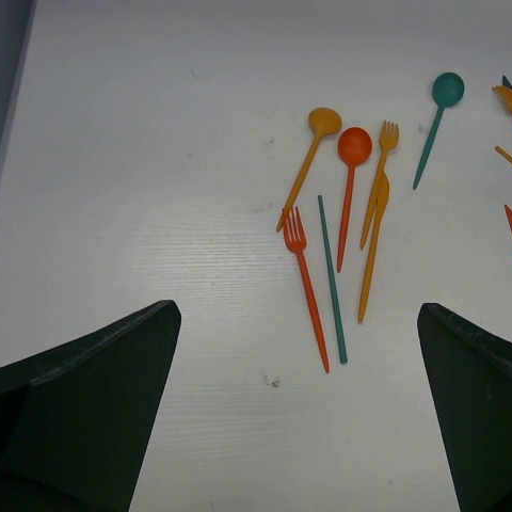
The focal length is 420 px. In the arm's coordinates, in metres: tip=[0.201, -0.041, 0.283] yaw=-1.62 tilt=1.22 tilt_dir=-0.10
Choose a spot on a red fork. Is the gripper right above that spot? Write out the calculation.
Red fork: at (308, 289)
Going straight down, the gripper lands at: (269, 371)
Gap right in the picture ≈ 0.037 m
Gap up in the picture ≈ 0.083 m
Picture right, in the arm's axes = (cos(yaw), sin(yaw)) = (cos(-1.62), sin(-1.62)) = (-0.049, -0.999)
Picture up, in the arm's axes = (-sin(yaw), cos(yaw)) = (0.999, -0.049)
Move = gap right × picture right + gap up × picture up = 0.037 × (-0.049, -0.999) + 0.083 × (0.999, -0.049) = (0.081, -0.041) m
New position = tip + move = (0.201, -0.041) + (0.081, -0.041) = (0.282, -0.082) m
Length of the move = √(0.081² + (-0.041)²) = 0.091 m
Lined up (within 0.02 m)? 0.091 ≥ 0.02, so no
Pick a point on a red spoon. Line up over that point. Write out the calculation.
Red spoon: at (352, 149)
Going straight down, the gripper lands at: (269, 371)
Gap right in the picture ≈ 0.086 m
Gap up in the picture ≈ 0.249 m
Picture right, in the arm's axes = (cos(yaw), sin(yaw)) = (cos(-1.62), sin(-1.62)) = (-0.049, -0.999)
Picture up, in the arm's axes = (-sin(yaw), cos(yaw)) = (0.999, -0.049)
Move = gap right × picture right + gap up × picture up = 0.086 × (-0.049, -0.999) + 0.249 × (0.999, -0.049) = (0.245, -0.098) m
New position = tip + move = (0.201, -0.041) + (0.245, -0.098) = (0.446, -0.139) m
Length of the move = √(0.245² + (-0.098)²) = 0.264 m
Lined up before the move (within 0.02 m)? 0.264 ≥ 0.02, so no
